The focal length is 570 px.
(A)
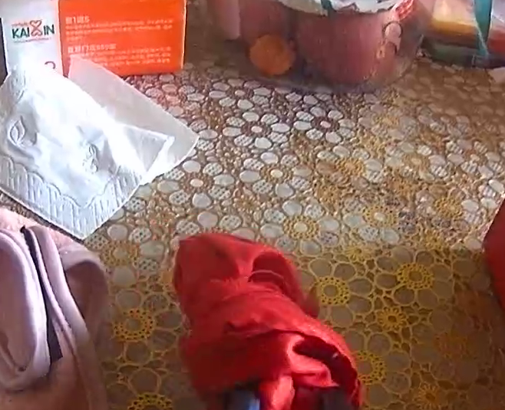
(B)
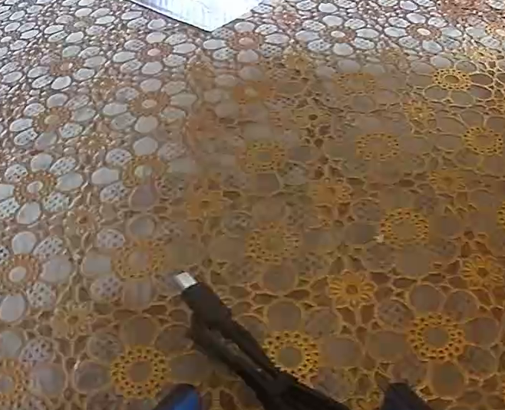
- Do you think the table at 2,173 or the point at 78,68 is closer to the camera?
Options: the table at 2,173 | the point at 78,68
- the table at 2,173
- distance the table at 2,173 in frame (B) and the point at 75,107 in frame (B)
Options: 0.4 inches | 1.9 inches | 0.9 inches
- 1.9 inches
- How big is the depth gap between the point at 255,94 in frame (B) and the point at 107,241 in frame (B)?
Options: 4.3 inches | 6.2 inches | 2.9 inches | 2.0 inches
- 2.0 inches
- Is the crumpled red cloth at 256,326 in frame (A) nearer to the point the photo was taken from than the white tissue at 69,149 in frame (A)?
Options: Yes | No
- Yes
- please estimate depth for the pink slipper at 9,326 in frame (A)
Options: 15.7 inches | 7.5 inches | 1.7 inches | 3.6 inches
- 7.5 inches
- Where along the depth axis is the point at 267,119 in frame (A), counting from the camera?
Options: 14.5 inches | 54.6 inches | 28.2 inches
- 14.5 inches
